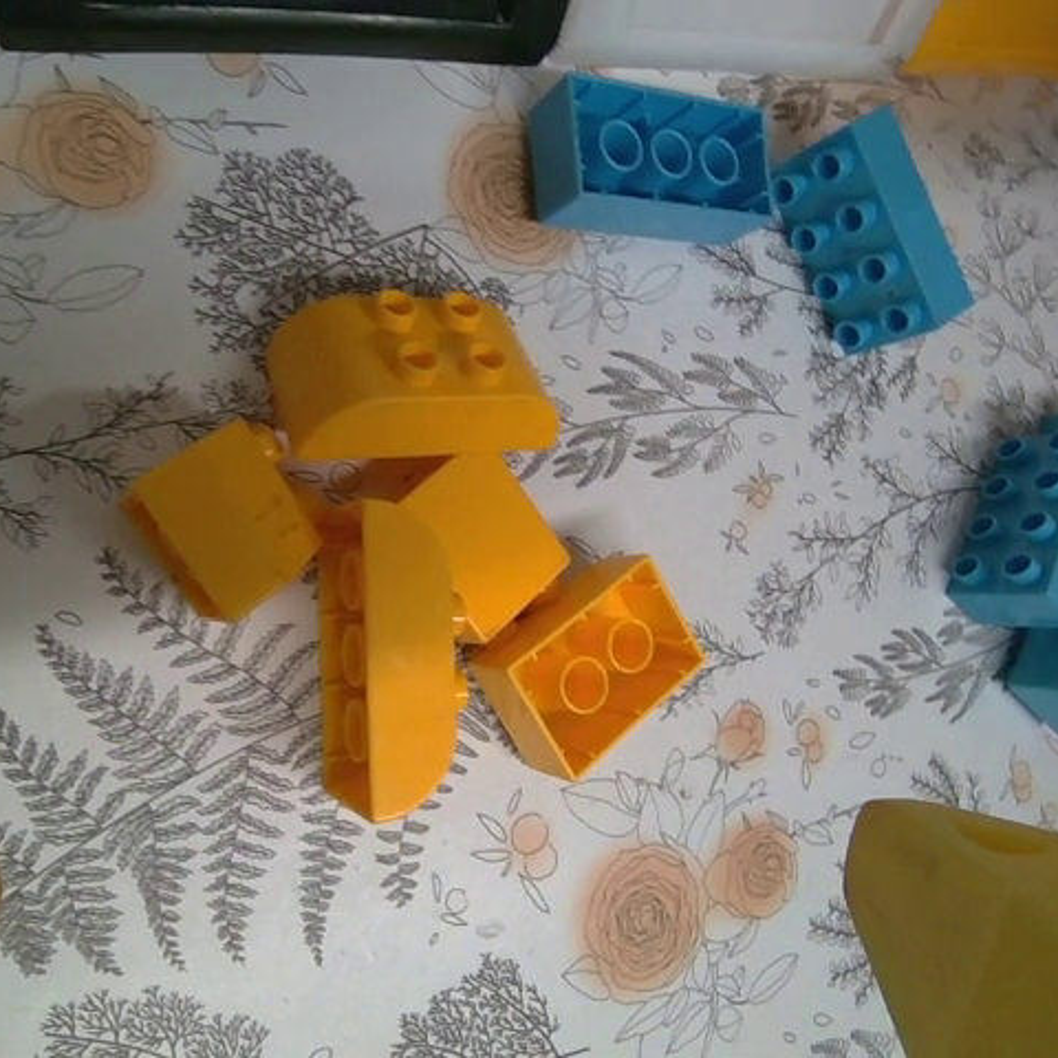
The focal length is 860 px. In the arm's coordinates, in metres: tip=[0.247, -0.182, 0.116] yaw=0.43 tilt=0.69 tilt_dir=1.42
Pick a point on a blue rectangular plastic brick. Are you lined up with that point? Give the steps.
Blue rectangular plastic brick: pixel (653, 164)
Where the gripper would land if lowered straight down: (224, 739)
Gap right in the image ~ 0.102 m
Gap up in the image ~ 0.139 m
Image right, in the arm's axes = (cos(yaw), sin(yaw)) = (cos(0.43), sin(0.43)) = (0.909, 0.417)
Image up, in the arm's axes = (-sin(yaw), cos(yaw)) = (-0.417, 0.909)
Move = gap right * image right + gap up * image up = 0.102 * (0.909, 0.417) + 0.139 * (-0.417, 0.909) = (0.035, 0.169) m
New position = tip + move = (0.247, -0.182) + (0.035, 0.169) = (0.282, -0.013) m
Distance to move = sqrt(0.035**2 + 0.169**2) = 0.173 m
Lined up (within 0.02 m)? 0.173 >= 0.02, so no
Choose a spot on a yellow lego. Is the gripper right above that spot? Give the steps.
Yellow lego: pixel (380, 375)
Where the gripper would land if lowered straight down: (224, 739)
Gap right in the image ~ 0.025 m
Gap up in the image ~ 0.074 m
Image right, in the arm's axes = (cos(yaw), sin(yaw)) = (cos(0.43), sin(0.43)) = (0.909, 0.417)
Image up, in the arm's axes = (-sin(yaw), cos(yaw)) = (-0.417, 0.909)
Move = gap right * image right + gap up * image up = 0.025 * (0.909, 0.417) + 0.074 * (-0.417, 0.909) = (-0.008, 0.078) m
New position = tip + move = (0.247, -0.182) + (-0.008, 0.078) = (0.239, -0.104) m
Distance to move = sqrt((-0.008)**2 + 0.078**2) = 0.078 m
Lined up (within 0.02 m)? 0.078 >= 0.02, so no
